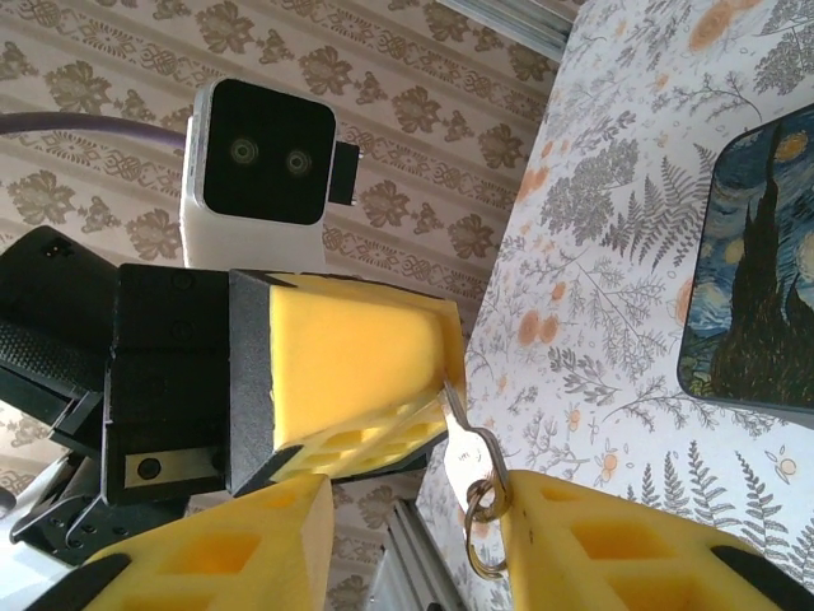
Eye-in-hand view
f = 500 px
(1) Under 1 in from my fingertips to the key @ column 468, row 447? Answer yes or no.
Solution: Yes
